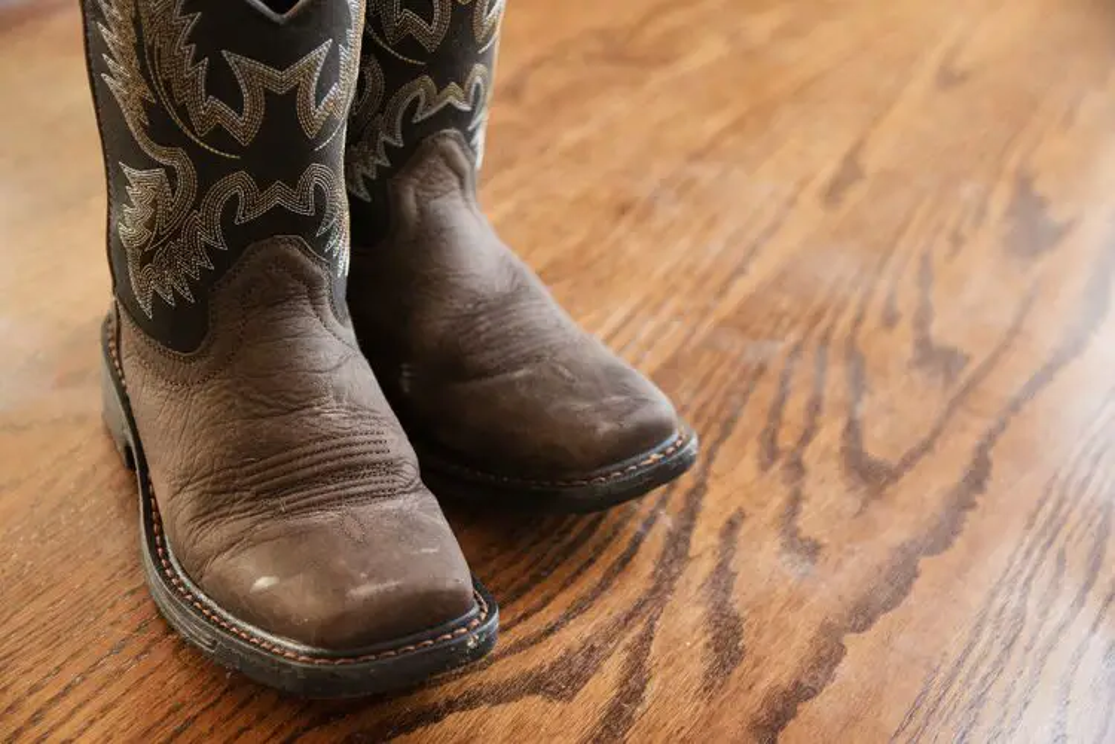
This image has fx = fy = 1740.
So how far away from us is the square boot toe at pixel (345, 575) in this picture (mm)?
643 millimeters
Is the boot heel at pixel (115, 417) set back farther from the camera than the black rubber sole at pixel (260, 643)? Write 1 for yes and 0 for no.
1
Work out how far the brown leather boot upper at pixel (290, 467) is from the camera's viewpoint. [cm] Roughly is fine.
67 centimeters
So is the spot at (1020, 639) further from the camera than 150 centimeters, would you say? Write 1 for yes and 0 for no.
0
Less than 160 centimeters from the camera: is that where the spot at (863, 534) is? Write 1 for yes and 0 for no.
1
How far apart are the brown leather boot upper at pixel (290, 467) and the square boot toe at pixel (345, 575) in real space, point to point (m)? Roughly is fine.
0.06 meters
